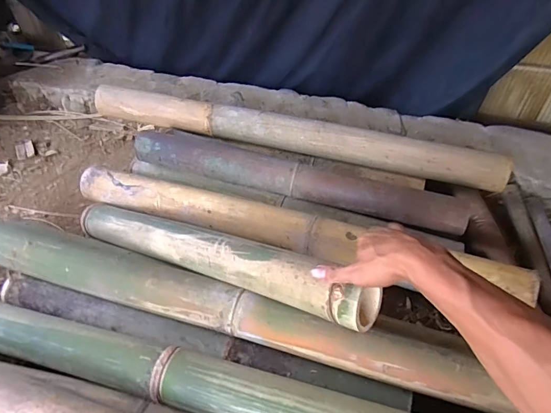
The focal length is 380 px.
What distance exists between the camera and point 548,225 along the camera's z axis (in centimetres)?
77.0

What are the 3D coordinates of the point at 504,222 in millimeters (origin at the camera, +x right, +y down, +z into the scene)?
(501, 35, 826)

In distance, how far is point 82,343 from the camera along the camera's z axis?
1.866 ft

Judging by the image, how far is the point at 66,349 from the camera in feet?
1.861

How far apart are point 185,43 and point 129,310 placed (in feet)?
3.023

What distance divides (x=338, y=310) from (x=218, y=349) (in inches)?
8.87

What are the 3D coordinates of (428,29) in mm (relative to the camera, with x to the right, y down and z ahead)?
(408, -471, 1014)

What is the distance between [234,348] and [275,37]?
94.4 cm

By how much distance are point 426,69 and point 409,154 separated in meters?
0.446

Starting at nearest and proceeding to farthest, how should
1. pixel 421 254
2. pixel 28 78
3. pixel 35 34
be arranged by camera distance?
pixel 421 254
pixel 28 78
pixel 35 34

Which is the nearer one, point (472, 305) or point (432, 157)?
point (472, 305)

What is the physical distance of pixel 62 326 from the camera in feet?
1.969

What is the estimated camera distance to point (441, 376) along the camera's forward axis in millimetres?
489

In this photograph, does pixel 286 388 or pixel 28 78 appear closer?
pixel 286 388

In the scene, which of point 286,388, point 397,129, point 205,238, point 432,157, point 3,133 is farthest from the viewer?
point 3,133

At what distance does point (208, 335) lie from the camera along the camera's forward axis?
1.947 ft

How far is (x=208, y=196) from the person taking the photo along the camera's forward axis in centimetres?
74.9

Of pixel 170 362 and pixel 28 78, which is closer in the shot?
pixel 170 362

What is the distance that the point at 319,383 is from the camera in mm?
549

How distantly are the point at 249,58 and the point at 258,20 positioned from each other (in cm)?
14.5

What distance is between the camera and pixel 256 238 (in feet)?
2.307

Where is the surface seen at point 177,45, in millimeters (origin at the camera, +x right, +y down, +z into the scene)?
(-318, -522, 1255)

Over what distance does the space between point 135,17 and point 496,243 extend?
1.168m
